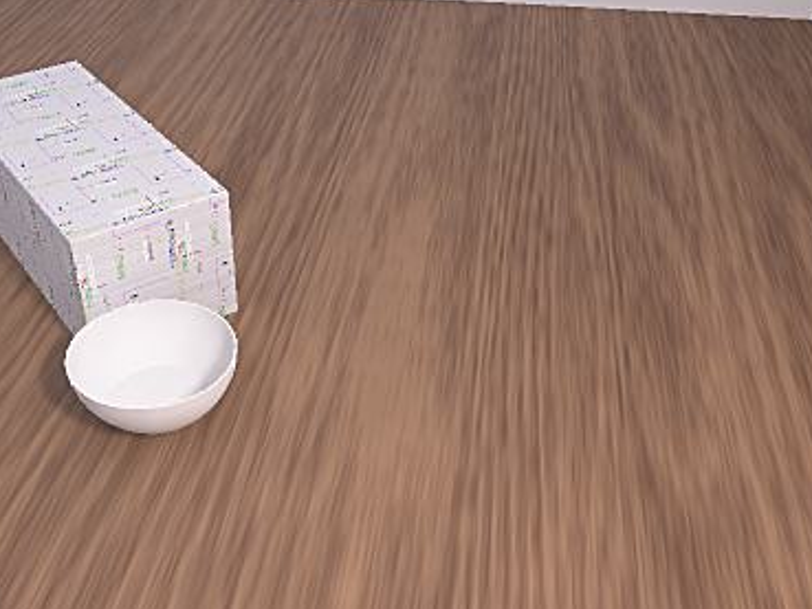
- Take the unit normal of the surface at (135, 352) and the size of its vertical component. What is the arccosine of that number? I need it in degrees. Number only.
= 52
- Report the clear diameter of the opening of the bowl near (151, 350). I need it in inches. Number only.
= 3.8
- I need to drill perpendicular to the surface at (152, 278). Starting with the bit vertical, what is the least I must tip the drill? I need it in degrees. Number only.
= 90
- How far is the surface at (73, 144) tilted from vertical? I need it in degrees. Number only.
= 90
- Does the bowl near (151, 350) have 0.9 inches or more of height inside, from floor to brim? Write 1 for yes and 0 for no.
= 1
